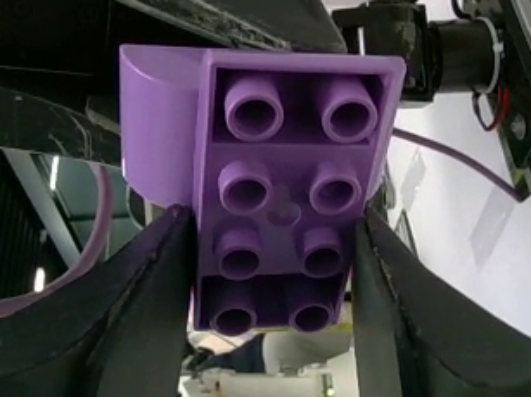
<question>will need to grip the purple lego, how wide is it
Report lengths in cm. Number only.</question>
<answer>5.0</answer>
